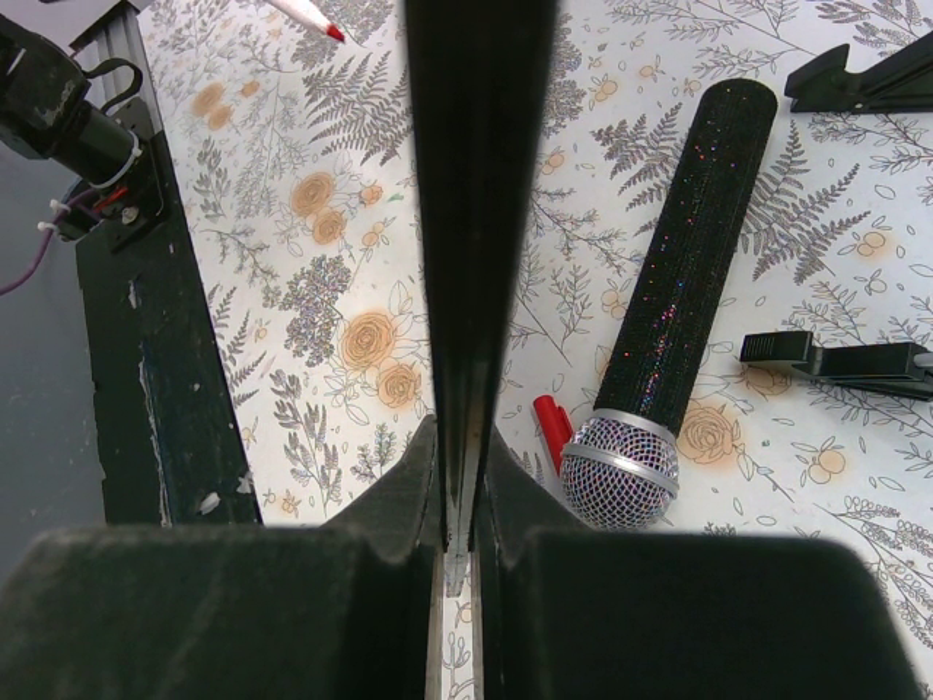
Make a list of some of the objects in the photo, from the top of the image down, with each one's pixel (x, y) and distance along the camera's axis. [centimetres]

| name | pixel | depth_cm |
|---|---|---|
| red pen | [554, 422] | 28.7 |
| black glittery microphone | [620, 468] | 22.8 |

